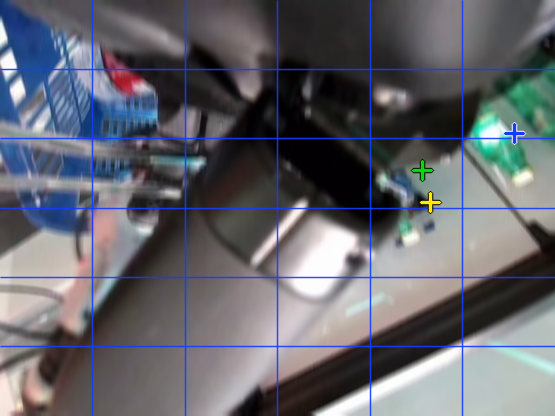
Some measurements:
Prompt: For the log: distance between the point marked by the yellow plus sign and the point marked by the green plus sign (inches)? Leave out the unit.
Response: 3.9

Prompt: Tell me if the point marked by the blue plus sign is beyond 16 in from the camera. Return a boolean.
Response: true

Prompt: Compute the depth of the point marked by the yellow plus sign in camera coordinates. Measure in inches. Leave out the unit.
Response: 28.6

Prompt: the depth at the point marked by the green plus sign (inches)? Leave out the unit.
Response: 29.6

